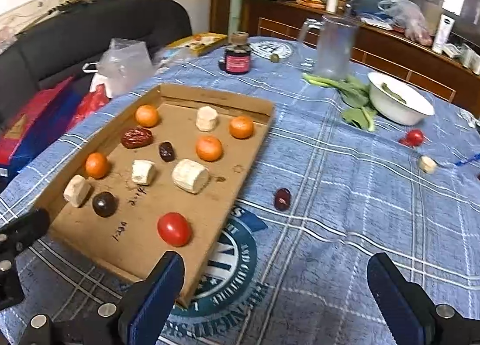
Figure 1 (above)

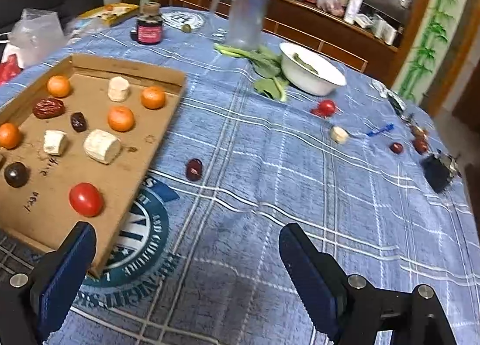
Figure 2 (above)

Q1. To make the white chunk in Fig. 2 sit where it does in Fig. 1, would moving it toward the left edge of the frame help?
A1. no

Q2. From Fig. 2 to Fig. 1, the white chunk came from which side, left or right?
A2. left

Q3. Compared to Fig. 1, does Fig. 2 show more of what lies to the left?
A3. no

